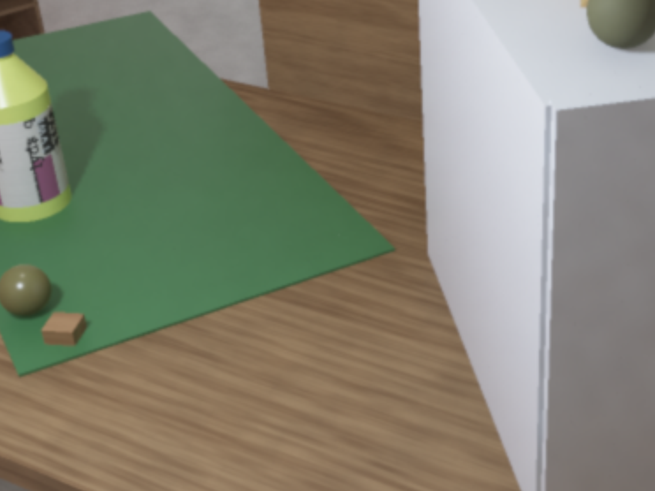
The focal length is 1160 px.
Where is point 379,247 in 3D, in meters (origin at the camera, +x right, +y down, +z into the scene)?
(0.044, 0.001, 0.978)

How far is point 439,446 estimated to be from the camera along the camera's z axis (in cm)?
77.4

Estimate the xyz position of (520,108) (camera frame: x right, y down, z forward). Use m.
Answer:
(0.101, -0.072, 0.601)

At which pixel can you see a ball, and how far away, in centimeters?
(624, 11), 57.8 centimeters

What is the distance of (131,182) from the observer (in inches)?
43.46

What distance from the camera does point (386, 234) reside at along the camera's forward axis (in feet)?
3.275

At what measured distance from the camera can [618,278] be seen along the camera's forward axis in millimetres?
609

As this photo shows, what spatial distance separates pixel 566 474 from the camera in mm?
680

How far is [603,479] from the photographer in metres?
0.687

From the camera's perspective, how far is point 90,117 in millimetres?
1227

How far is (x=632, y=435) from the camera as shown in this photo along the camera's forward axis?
0.671 metres
